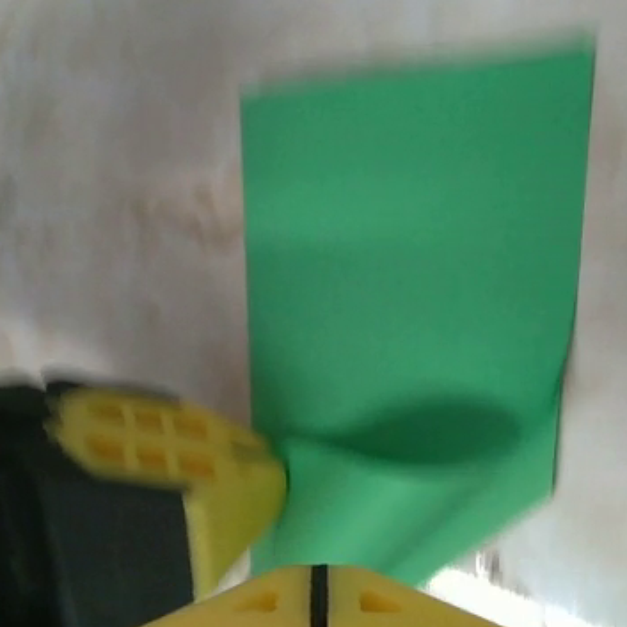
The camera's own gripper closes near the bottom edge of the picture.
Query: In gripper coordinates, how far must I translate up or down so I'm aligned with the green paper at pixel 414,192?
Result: Shift 3.0cm up.
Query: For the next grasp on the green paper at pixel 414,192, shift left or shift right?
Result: The green paper at pixel 414,192? right.
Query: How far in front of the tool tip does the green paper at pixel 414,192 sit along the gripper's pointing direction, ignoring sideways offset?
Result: Approximately 10.0cm.
